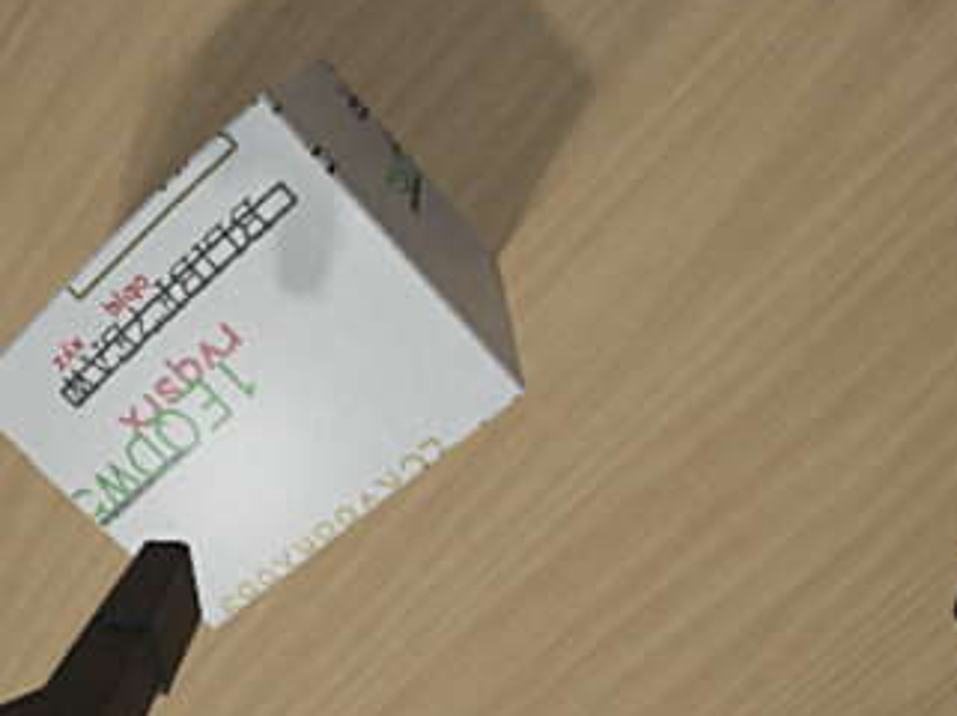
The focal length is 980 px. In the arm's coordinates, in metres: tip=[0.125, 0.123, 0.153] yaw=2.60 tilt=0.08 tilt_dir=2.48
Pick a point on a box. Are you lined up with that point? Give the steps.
Box: at (263, 344)
Where the gripper would land: (510, 270)
Offset right in the image ≈ -0.051 m
Offset up in the image ≈ 0.015 m, ignoring height (the point only appears below the landing spot because of the viewpoint)
Image right, in the arm's axes = (cos(yaw), sin(yaw)) = (cos(2.60), sin(2.60)) = (-0.857, 0.516)
Image up, in the arm's axes = (-sin(yaw), cos(yaw)) = (-0.516, -0.857)
Move = offset right × image right + offset up × image up = -0.051 × (-0.857, 0.516) + 0.015 × (-0.516, -0.857) = (0.036, -0.039) m
Target = tip + move = (0.125, 0.123) + (0.036, -0.039) = (0.161, 0.084) m
Distance to move = √(0.036² + (-0.039)²) = 0.053 m
Lined up (within 0.02 m)? 0.053 ≥ 0.02, so no
